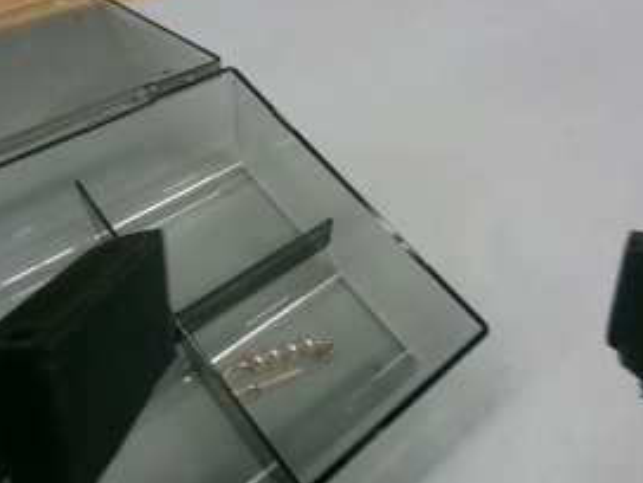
Operator: What's the distance from my viewpoint to the surface at x=114, y=10? No need to be exact.
Robot: The depth is 25cm.
Operator: Between the surface at x=504, y=365 and the surface at x=128, y=332, how far is it? No need to be exact.
Robot: ~14cm
Operator: Using depth, how far is the surface at x=556, y=477 from the surface at x=34, y=105? No need to be exact.
Robot: Estimated: 24cm.
Operator: Estimate the distance between the camera and the surface at x=504, y=365. No need to be exact.
Robot: It's 18cm away.
